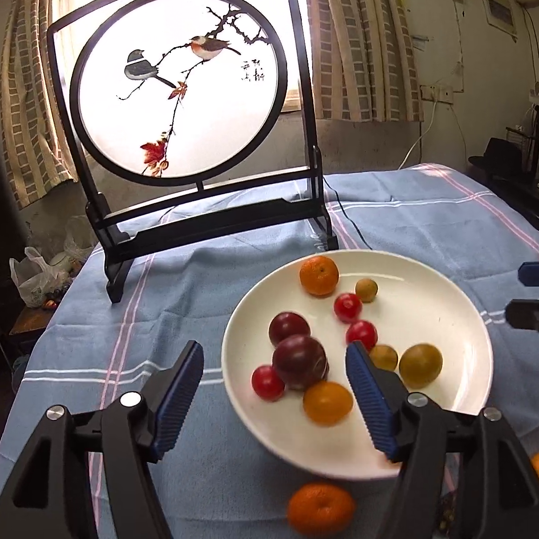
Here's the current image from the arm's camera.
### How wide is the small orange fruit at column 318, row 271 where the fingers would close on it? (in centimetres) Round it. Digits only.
4

